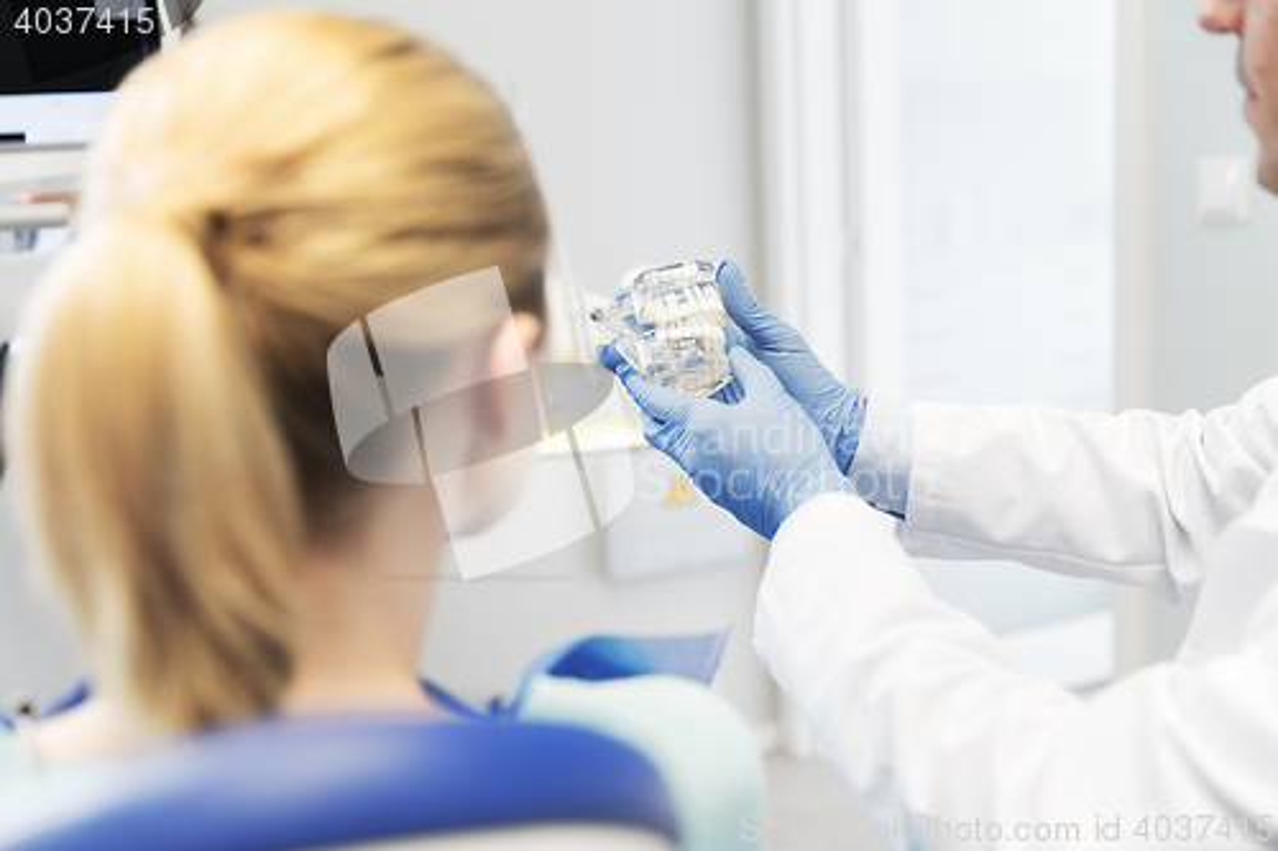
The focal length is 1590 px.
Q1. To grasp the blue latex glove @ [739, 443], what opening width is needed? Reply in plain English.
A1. It's about 8 centimeters across.

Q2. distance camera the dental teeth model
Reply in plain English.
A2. Roughly 94 centimeters.

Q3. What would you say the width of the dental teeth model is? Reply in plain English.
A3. About 7 centimeters, judging by the image.

